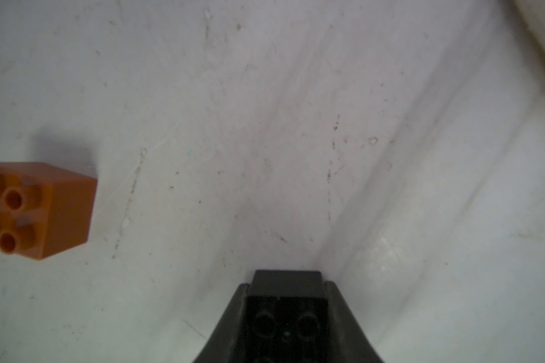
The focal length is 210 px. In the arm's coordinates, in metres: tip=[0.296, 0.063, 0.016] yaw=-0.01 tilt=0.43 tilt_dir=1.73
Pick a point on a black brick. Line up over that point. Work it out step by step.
Black brick: at (286, 304)
Spot straight below the gripper: (286, 294)
Offset right in the image ≈ 0.001 m
Offset up in the image ≈ 0.006 m, ignoring height (the point only appears below the landing spot because of the viewpoint)
Image right, in the arm's axes = (cos(yaw), sin(yaw)) = (cos(-0.01), sin(-0.01)) = (1.000, -0.010)
Image up, in the arm's axes = (-sin(yaw), cos(yaw)) = (0.010, 1.000)
Move = offset right · image right + offset up · image up = 0.001 · (1.000, -0.010) + 0.006 · (0.010, 1.000) = (0.001, 0.006) m
Goal = tip + move = (0.296, 0.063) + (0.001, 0.006) = (0.297, 0.069) m
Distance to move = √(0.001² + 0.006²) = 0.006 m
Lined up already (within 0.02 m)? 0.006 < 0.02, so yes
